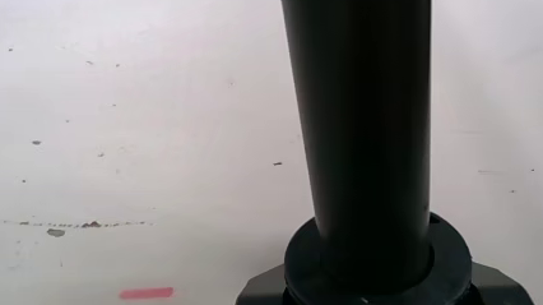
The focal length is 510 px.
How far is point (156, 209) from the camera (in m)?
0.128
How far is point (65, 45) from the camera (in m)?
0.190
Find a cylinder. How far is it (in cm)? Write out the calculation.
Location: (354, 95)
Edge pixels: (298, 106), (428, 106)
Apparent span = 428 - 298 = 130 px
True span ~ 1.6 cm
Depth = focal length * true span / apparent span = 510 * 1.6 / 130 = 6.3 cm
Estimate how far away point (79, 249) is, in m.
0.120
